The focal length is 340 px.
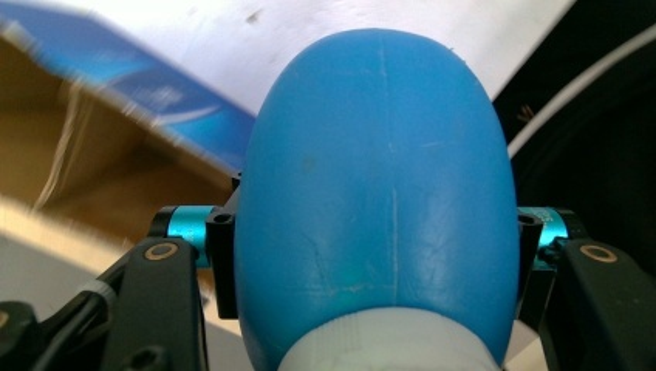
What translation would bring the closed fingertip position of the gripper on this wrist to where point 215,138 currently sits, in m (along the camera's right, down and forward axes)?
(-0.089, -0.041, 0.123)

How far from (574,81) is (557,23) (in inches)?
3.10

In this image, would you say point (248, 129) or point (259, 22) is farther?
point (259, 22)

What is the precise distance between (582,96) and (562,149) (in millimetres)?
65

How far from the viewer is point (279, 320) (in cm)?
6.3

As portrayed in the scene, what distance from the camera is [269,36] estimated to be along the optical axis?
33.6 centimetres

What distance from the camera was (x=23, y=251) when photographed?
406mm

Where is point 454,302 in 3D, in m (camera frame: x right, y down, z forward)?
(0.023, 0.021, 0.060)

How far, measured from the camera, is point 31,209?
21.0 centimetres

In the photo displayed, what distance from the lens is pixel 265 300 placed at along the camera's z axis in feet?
0.212

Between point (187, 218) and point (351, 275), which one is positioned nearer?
point (351, 275)

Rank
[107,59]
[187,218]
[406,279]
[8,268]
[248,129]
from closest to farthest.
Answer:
[406,279], [187,218], [107,59], [248,129], [8,268]

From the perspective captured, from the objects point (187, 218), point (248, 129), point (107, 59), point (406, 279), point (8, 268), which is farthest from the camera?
point (8, 268)

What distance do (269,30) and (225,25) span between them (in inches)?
1.74

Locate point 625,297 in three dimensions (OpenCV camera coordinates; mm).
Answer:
(54, 20, 61)

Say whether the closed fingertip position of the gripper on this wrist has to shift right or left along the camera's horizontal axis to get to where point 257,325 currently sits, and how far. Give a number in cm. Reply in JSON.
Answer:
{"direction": "left", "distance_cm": 2.4}

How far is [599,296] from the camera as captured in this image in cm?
6.1

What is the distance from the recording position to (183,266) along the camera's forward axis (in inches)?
2.71

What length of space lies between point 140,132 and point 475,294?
0.356 meters

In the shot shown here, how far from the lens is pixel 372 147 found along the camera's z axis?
6.6 cm

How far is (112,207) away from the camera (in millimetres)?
253

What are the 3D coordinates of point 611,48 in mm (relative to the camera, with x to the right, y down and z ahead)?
(327, -158, 385)

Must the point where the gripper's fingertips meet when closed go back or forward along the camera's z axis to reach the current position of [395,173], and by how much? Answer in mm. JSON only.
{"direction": "back", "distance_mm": 49}

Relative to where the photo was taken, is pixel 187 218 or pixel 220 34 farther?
pixel 220 34

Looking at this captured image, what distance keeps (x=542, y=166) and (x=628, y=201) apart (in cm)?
9.3

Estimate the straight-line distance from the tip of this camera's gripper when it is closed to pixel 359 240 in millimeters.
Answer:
51

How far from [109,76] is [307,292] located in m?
0.222
